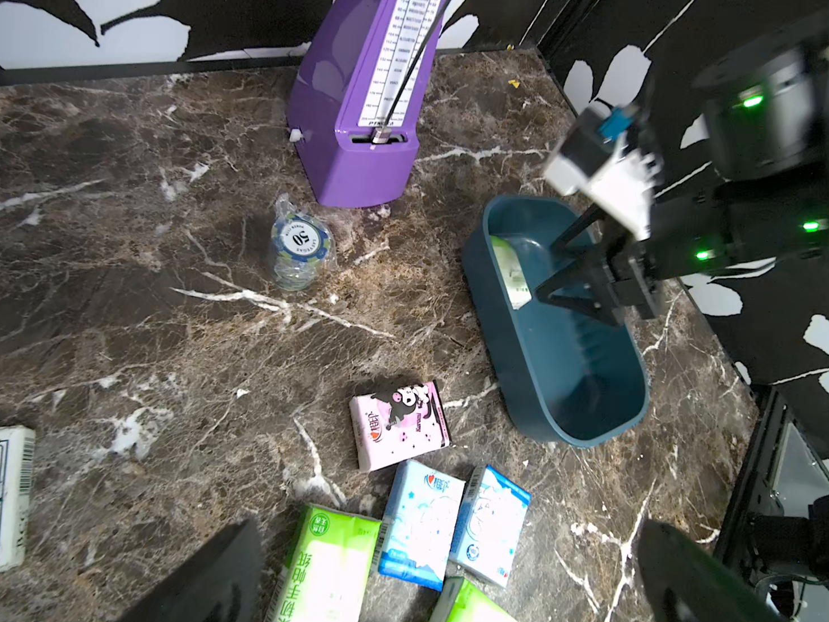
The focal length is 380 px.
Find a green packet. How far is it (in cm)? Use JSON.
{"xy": [314, 614], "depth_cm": 23.2}
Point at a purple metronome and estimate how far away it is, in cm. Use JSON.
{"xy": [362, 76], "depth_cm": 28.1}
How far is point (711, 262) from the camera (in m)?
0.263
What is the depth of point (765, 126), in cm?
20.4
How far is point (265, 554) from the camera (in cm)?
25.2
